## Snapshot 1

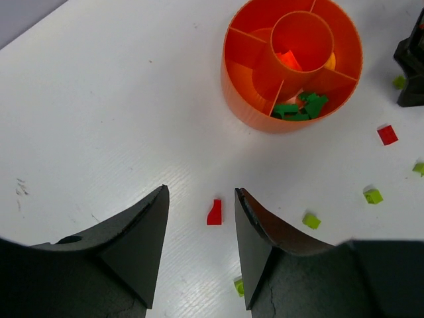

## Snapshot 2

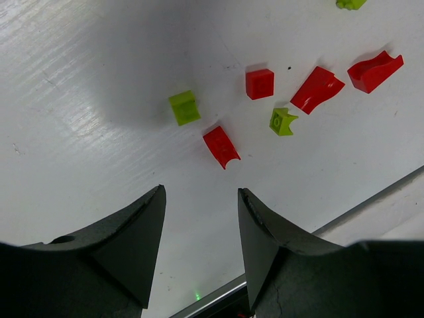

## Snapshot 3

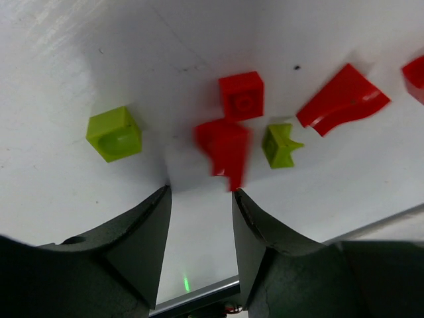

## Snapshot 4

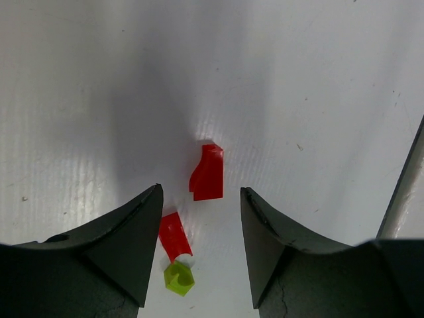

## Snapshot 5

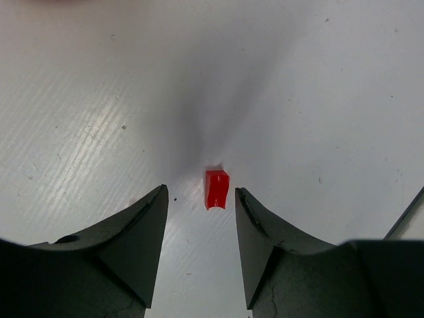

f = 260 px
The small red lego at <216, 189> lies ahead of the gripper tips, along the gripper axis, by 3.5 centimetres.
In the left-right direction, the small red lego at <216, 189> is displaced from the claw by 1.0 centimetres right.
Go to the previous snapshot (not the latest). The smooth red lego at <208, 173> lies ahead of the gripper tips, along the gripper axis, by 1.3 centimetres.
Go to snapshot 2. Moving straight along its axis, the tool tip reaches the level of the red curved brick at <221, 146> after 4.8 centimetres.
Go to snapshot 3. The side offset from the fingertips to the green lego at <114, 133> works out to 3.3 centimetres left.
